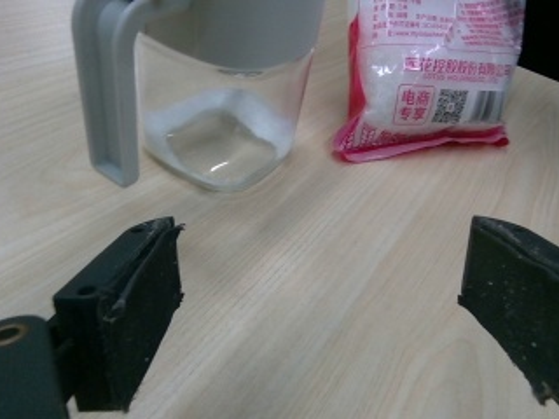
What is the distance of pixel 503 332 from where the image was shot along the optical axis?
8.2 cm

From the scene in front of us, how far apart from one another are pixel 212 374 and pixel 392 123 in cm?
17.9

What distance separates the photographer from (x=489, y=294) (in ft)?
0.28

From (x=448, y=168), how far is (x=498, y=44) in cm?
8.8

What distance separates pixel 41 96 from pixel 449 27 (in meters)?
0.26

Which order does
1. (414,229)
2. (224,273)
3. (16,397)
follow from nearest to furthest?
1. (16,397)
2. (224,273)
3. (414,229)

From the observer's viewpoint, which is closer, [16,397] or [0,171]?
[16,397]

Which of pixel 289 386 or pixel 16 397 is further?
pixel 289 386

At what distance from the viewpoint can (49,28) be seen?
291mm

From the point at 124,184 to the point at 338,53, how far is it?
0.27m

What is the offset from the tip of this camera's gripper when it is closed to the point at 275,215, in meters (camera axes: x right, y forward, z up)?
(-0.015, 0.077, 0.004)

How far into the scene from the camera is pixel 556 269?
6.8 centimetres

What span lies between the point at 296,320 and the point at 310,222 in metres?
0.06

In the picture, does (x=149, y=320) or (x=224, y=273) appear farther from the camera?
(x=224, y=273)

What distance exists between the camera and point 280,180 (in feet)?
0.69

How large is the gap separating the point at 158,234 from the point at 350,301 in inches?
3.91

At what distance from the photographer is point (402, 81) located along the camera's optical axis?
0.770ft

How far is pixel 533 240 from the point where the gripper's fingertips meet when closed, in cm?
5.3

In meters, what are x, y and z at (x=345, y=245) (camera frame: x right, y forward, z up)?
(0.032, 0.183, -0.017)

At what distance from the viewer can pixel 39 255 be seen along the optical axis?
15.3 centimetres

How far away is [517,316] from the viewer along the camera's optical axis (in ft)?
0.25

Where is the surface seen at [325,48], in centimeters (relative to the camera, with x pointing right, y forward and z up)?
(4.4, 35.8, 15.4)

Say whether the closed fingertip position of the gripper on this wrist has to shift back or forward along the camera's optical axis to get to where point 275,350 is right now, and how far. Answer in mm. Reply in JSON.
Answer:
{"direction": "forward", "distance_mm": 28}

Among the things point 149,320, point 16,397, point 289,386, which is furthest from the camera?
point 289,386

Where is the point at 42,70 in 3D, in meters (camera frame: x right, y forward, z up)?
(-0.152, 0.248, 0.090)

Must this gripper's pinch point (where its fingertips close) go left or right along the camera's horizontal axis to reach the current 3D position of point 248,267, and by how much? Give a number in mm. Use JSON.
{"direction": "left", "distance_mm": 26}

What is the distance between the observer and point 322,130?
25.3 centimetres
